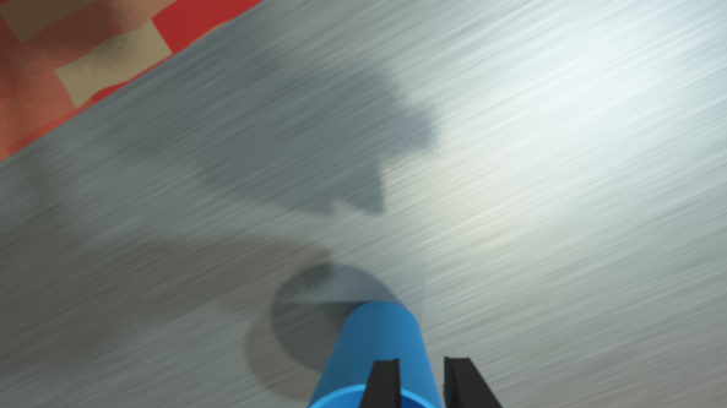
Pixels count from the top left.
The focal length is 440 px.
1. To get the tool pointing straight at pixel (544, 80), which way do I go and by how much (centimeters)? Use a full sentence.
To center pixel (544, 80) on the tool axis, the gripper moves 7.3 centimetres right and 9.8 centimetres up.
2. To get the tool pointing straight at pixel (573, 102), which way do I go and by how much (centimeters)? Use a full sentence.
To center pixel (573, 102) on the tool axis, the gripper moves 9.0 centimetres right and 8.7 centimetres up.
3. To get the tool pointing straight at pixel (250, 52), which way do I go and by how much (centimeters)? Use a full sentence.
To center pixel (250, 52) on the tool axis, the gripper moves 8.4 centimetres left and 11.3 centimetres up.
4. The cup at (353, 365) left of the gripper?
Yes.
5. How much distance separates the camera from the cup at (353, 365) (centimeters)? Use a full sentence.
Looking through the camera, the cup at (353, 365) is about 21.3 centimetres away.
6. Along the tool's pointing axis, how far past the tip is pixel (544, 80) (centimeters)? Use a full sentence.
Moving straight along its axis, the tool tip reaches the level of pixel (544, 80) after 11.5 centimetres.
